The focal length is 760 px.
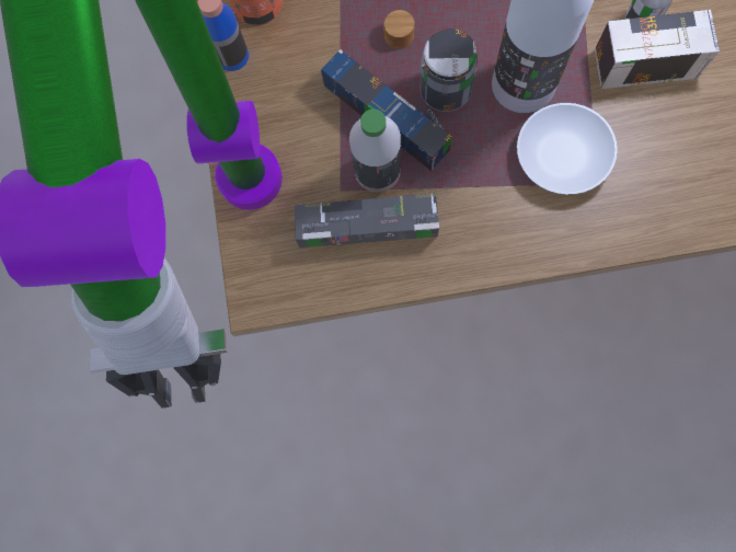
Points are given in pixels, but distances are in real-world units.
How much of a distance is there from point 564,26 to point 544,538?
1180 millimetres

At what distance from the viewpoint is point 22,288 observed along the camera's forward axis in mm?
1845

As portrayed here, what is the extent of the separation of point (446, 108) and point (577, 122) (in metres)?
0.177

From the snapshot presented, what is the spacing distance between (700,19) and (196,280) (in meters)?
1.226

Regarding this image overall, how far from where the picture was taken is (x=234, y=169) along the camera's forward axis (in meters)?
0.949

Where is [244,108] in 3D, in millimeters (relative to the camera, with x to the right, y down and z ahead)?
(-142, -193, 874)

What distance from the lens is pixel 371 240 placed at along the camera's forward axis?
40.50 inches

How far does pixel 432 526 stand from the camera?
168.2 cm

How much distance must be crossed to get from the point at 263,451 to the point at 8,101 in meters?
1.139

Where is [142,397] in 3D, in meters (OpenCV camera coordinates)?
(-0.531, 0.285, 1.772)

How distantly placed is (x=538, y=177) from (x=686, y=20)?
0.889 feet

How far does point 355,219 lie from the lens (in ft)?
3.289

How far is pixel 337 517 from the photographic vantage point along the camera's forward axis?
1694 millimetres

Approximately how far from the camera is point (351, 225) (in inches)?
39.42

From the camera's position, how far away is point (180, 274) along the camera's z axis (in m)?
1.835

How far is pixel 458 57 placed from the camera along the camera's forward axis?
976 mm

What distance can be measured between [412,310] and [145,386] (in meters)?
1.234

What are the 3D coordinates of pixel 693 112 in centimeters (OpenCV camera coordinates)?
(44.0, -22.2, 105.8)
